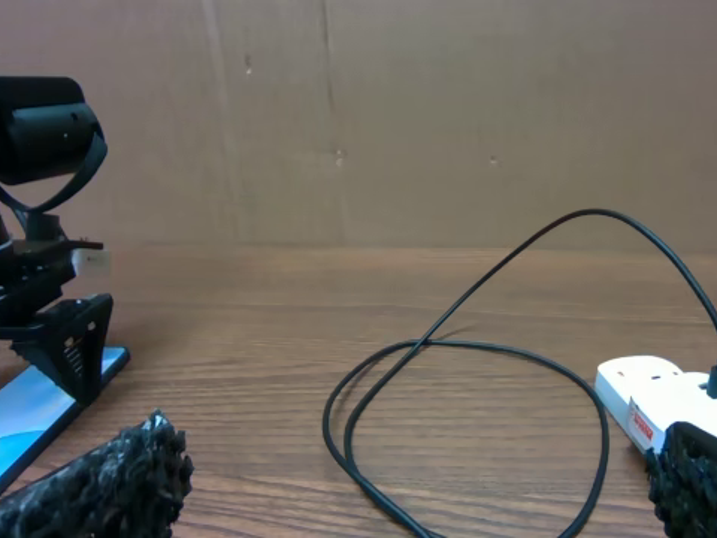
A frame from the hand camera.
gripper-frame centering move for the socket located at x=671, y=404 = 5.7in right / 4.8in down
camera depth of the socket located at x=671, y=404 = 11.3in
